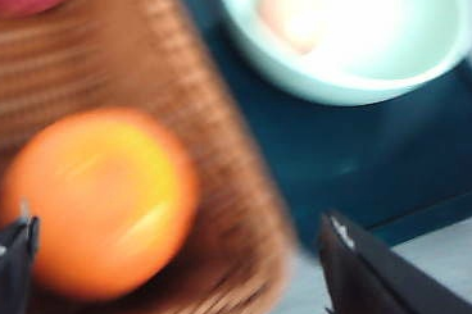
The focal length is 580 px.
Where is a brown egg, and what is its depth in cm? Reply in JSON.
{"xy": [289, 5], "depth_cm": 35.8}
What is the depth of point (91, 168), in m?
0.229
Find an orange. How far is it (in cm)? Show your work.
Location: (107, 178)
Opposite edges: (54, 124), (149, 277)
Size in pixels = sqrt((149 - 54)^2 + (277 - 124)^2) = 180 px
Actual size ≈ 7.4 cm
Distance from the camera = focal length * actual size / size in pixels = 580 * 7.4 / 180 = 23.8 cm
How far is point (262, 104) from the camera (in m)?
0.342
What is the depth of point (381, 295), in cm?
9.6
